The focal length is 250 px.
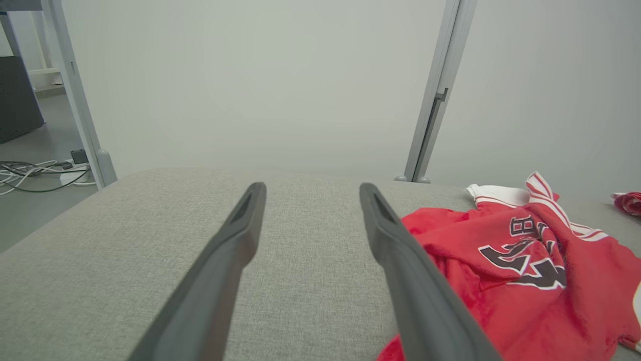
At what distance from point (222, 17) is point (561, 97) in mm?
899

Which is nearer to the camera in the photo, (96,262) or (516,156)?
(96,262)

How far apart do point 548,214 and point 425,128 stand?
0.432 meters

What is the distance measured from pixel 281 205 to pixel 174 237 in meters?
0.136

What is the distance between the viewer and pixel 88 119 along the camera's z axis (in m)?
0.763

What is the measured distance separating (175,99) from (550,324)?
0.865 meters

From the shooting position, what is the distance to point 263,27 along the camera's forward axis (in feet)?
1.977

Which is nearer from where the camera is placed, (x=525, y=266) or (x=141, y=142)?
(x=525, y=266)

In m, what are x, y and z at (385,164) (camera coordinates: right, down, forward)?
(0.202, -0.028, 0.746)

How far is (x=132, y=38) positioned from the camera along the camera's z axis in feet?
2.078

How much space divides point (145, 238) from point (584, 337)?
0.428 metres

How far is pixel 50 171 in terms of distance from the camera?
3.686 ft

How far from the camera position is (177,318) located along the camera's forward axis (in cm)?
5.4

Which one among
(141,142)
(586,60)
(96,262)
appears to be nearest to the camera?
(96,262)

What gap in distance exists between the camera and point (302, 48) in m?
0.617

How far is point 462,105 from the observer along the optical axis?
0.652 metres

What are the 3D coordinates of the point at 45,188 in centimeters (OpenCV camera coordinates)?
(-121.5, 6.3, 102.6)

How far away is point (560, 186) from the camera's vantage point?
733 mm

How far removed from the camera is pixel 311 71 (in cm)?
64.2

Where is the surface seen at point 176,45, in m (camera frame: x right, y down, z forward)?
(-0.379, -0.340, 0.635)

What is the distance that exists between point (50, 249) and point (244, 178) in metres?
0.252

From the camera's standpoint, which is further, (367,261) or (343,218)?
(343,218)

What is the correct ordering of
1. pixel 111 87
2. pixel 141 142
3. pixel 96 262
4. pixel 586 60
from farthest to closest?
pixel 141 142, pixel 111 87, pixel 586 60, pixel 96 262
